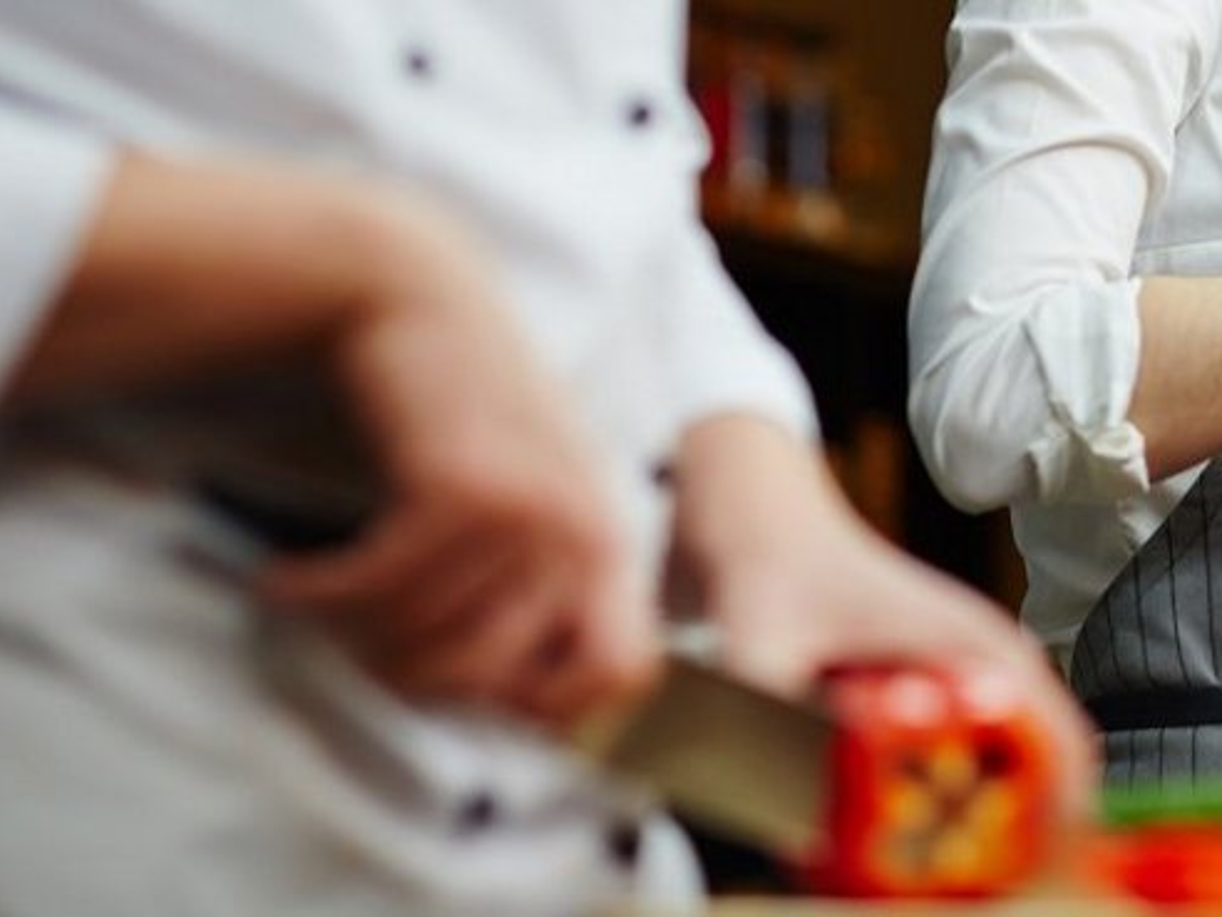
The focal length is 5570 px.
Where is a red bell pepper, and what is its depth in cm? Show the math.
Location: (930, 789)
Endpoints: (927, 669), (932, 895)
Size in the image = sqrt((932 - 927)**2 + (895 - 669)**2) = 226 px
Physical size ~ 7.5 cm
Depth = focal length * physical size / size in the image = 5570 * 7.5 / 226 = 184.8 cm
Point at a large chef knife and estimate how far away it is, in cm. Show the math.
Location: (639, 739)
Endpoints: (197, 490), (825, 811)
Size in the image = sqrt((825 - 197)**2 + (811 - 490)**2) = 705 px
Physical size ~ 23.9 cm
Depth = focal length * physical size / size in the image = 5570 * 23.9 / 705 = 188.8 cm
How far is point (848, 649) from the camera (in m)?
1.94
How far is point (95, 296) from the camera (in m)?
1.78
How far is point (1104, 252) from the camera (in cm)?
291.8
